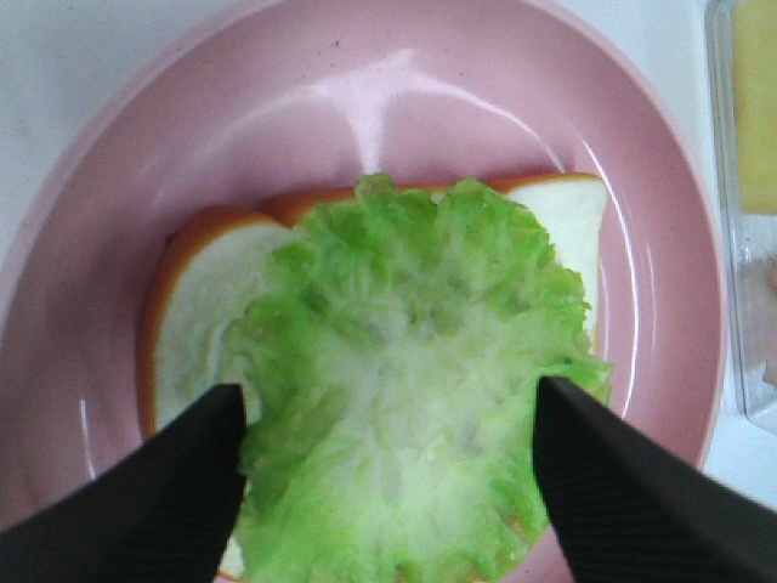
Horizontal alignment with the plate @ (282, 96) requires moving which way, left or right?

Left for the plate.

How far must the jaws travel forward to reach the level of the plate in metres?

Still 0.053 meters.

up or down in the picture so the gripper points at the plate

Camera frame says up.

